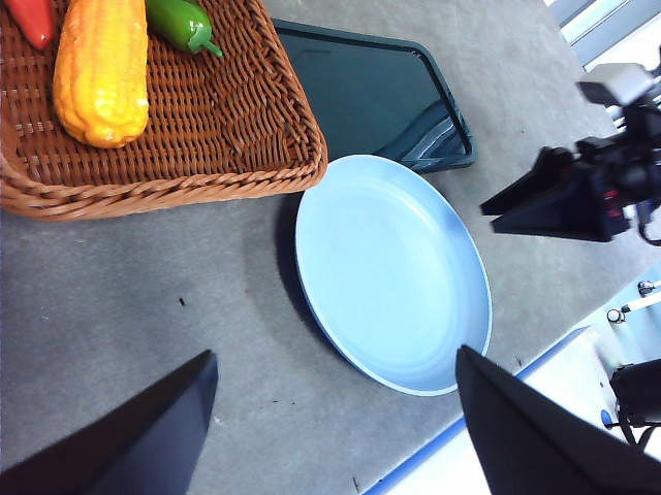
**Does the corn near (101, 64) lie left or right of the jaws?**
Left

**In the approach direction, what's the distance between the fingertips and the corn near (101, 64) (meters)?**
0.165 m

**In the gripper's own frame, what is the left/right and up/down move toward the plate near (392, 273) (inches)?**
1.8 in right, 3.5 in down

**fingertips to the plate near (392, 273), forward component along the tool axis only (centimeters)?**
26.0 cm

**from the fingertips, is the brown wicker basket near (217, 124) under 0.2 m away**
Nope

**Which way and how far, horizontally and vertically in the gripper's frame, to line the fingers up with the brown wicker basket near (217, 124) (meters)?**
0.089 m left, 0.036 m up

